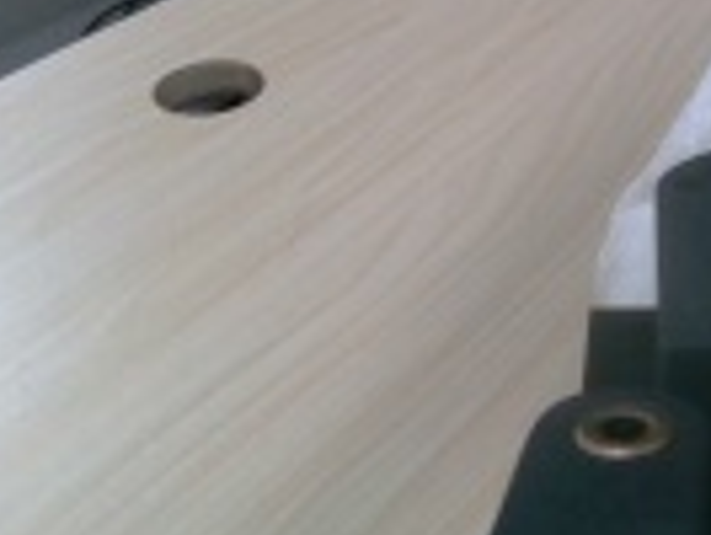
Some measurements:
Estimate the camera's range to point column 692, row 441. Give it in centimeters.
6.8 cm

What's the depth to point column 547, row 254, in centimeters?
44.8 cm

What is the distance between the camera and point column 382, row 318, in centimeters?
43.4 cm

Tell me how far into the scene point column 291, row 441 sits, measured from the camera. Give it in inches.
15.5 in

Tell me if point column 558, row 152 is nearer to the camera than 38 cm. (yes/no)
no

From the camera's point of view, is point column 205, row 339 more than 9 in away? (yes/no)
yes

